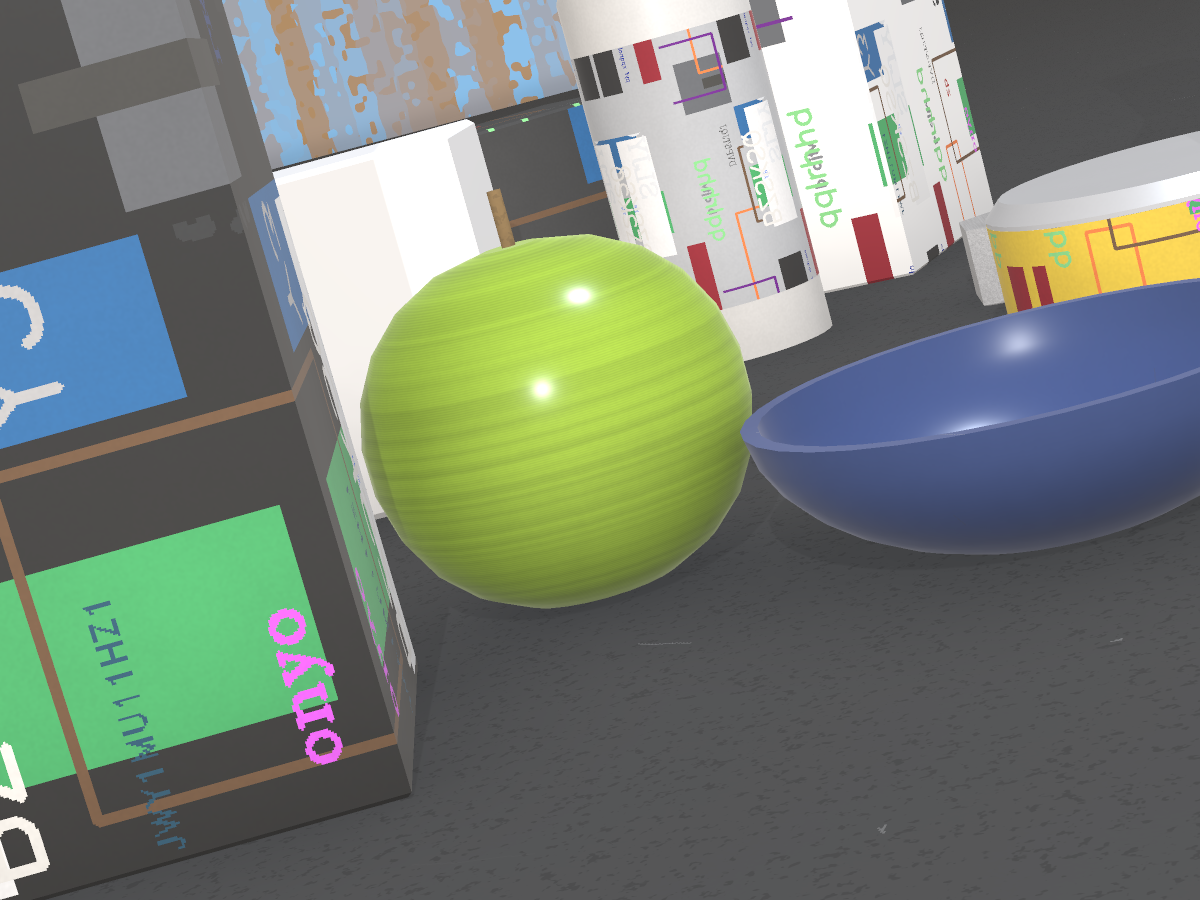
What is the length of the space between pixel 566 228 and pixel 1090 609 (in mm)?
369

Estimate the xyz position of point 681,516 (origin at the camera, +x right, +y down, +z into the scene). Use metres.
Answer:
(0.014, 0.011, 0.416)

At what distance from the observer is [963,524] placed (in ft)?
1.223

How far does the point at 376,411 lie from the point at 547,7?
3.107m

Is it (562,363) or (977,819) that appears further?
(562,363)

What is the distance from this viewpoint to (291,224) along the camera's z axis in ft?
1.844

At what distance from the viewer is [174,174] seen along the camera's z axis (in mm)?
335

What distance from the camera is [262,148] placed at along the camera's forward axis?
0.403 m

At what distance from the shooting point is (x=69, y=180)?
13.14 inches

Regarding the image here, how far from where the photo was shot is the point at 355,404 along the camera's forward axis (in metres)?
0.569

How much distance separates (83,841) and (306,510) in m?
0.058

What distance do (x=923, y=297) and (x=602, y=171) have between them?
3.80 inches

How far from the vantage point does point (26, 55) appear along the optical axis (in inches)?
13.02

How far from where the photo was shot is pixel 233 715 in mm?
347

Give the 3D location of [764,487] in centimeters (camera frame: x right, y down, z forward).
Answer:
(3.3, 0.8, 49.3)

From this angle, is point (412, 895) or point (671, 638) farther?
point (671, 638)

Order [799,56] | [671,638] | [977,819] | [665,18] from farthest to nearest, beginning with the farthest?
[799,56] → [665,18] → [671,638] → [977,819]

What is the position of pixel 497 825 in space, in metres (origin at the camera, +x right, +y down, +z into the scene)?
(-0.014, 0.050, 0.328)

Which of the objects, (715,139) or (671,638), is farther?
(715,139)

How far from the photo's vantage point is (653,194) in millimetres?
654

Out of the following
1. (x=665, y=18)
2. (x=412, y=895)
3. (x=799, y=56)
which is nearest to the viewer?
(x=412, y=895)

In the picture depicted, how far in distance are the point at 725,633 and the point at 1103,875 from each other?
140 mm

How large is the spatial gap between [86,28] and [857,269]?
0.433 m
